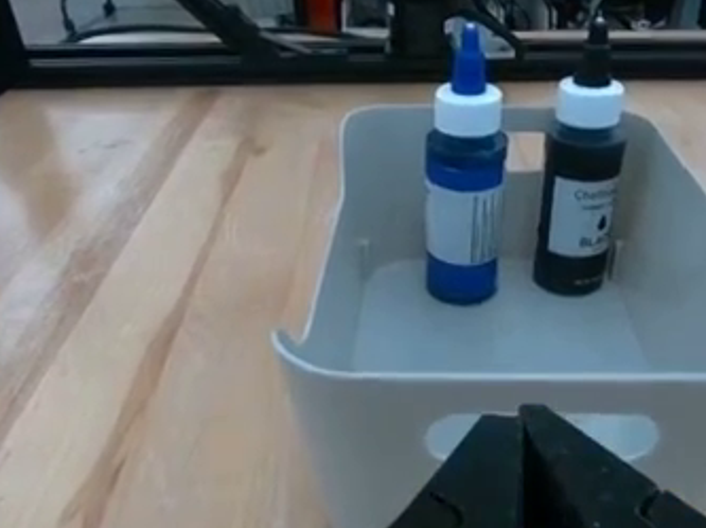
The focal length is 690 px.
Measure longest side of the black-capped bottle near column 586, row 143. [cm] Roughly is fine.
12 centimeters
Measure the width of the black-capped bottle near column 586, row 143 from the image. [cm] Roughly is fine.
3 centimeters
